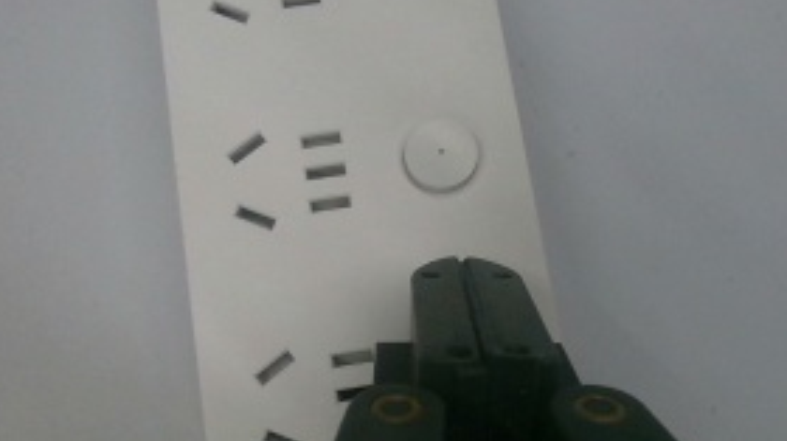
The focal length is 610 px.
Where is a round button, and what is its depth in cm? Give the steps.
Pixel: (439, 153)
Edges: (403, 157), (479, 157)
Size in the image = 479 − 403 = 76 px
True size ≈ 1.4 cm
Distance = focal length × true size / size in the image = 610 × 1.4 / 76 = 11.2 cm
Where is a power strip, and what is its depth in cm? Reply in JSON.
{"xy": [335, 88], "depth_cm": 11.6}
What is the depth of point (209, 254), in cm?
11.2
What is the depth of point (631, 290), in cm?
14.4
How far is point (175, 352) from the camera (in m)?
0.140
